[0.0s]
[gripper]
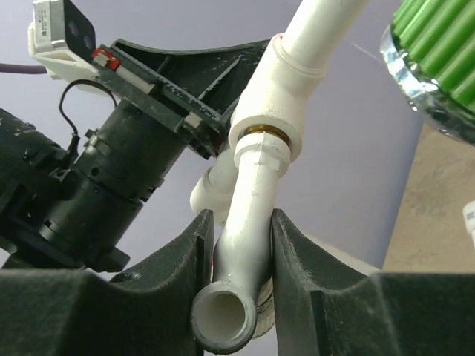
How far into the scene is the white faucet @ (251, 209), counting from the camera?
Estimated at 13.2 centimetres.
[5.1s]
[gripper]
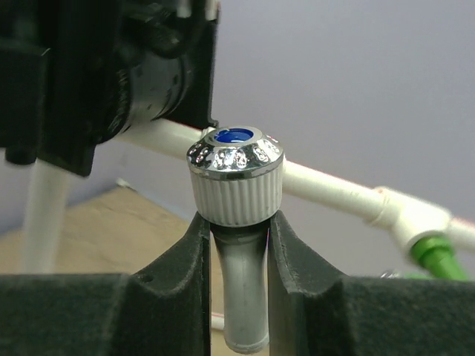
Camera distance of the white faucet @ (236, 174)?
The camera is 10.8 centimetres from the white faucet @ (236, 174).
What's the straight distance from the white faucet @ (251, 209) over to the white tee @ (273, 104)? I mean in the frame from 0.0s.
Close to 5.5 centimetres.
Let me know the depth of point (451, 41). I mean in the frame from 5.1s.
Maybe 54.3 centimetres.
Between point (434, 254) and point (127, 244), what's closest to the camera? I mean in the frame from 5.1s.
Point (434, 254) is closest.
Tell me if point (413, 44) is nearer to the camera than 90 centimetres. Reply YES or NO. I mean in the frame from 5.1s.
YES
